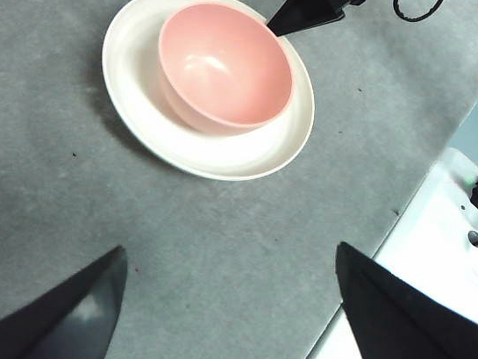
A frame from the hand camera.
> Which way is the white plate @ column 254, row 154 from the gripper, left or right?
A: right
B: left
A: right
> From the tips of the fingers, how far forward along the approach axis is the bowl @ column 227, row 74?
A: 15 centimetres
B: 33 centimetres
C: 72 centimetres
B: 33 centimetres
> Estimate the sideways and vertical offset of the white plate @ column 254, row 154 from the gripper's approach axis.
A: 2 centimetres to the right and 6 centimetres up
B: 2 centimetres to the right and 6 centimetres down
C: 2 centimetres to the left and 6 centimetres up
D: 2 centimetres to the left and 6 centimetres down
B: 2 centimetres to the right and 6 centimetres down
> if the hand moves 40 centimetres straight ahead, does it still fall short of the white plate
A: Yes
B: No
B: No
